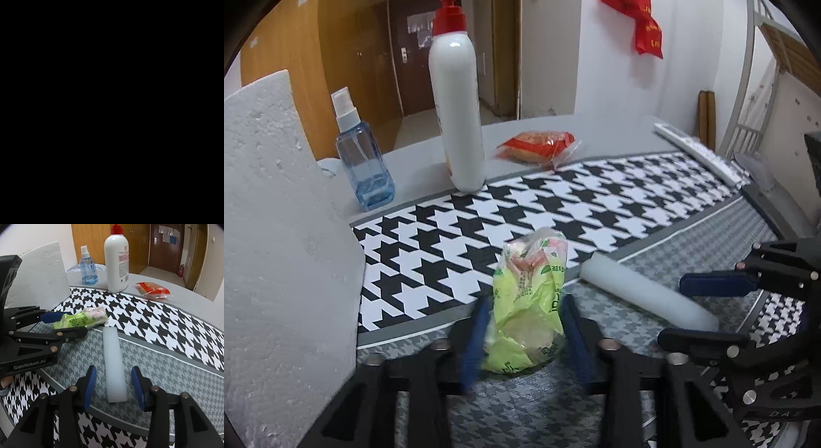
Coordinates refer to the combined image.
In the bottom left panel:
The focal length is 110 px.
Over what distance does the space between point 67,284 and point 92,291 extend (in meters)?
0.07

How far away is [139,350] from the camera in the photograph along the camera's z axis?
0.475 feet

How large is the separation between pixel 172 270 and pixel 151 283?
3.54 m

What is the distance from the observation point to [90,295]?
0.818 ft

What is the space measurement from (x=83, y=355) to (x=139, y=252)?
2.57m

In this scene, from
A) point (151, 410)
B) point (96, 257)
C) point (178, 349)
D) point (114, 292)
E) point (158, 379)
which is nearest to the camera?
point (151, 410)

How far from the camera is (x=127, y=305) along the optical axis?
0.693 ft

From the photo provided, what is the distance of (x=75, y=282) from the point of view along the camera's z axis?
1.057 ft

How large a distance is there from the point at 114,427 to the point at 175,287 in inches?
14.70

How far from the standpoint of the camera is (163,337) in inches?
6.14

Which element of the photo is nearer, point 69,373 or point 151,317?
point 69,373

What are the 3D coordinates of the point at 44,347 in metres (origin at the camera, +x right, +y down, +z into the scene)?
(-0.065, 0.010, 0.086)

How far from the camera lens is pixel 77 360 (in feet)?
0.46

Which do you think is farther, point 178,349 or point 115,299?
point 115,299

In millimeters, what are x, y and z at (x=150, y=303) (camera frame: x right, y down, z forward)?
(83, -70, 211)

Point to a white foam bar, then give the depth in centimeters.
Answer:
[114,367], 12.5 centimeters

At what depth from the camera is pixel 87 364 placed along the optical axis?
0.14 m

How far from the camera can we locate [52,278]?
184 mm
